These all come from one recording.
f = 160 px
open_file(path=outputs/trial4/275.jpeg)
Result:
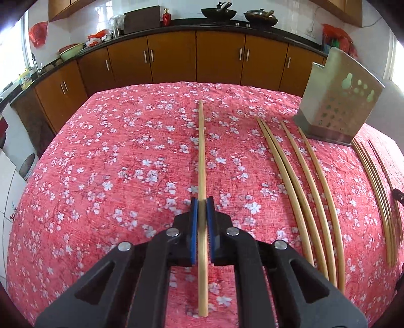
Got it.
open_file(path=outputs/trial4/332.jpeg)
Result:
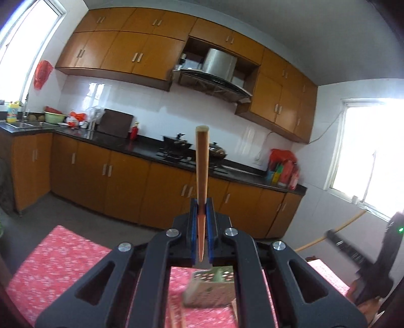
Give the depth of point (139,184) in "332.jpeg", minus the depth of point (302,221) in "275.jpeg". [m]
1.205
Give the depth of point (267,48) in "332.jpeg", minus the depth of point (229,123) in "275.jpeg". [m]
1.247
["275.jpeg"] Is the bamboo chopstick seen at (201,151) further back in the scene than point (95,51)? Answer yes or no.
no
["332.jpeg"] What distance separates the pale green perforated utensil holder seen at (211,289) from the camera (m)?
0.252
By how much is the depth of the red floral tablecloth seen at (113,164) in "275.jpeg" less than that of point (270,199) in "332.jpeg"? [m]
1.486
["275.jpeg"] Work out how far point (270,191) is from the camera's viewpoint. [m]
0.140
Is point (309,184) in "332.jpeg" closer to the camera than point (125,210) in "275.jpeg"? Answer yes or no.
no
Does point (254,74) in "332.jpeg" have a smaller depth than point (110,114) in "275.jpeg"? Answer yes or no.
no
